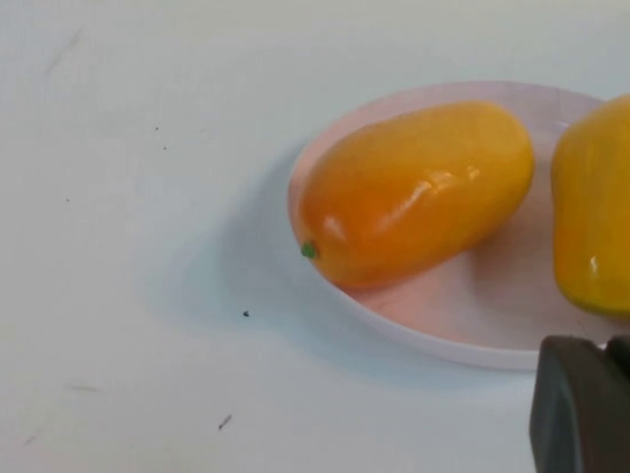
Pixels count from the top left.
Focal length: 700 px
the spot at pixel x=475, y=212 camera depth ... 270 millimeters.
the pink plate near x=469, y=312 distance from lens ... 281 millimeters.
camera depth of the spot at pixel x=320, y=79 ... 432 millimeters.
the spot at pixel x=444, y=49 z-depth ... 444 millimeters.
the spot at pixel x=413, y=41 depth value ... 455 millimeters.
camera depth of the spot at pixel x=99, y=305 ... 307 millimeters.
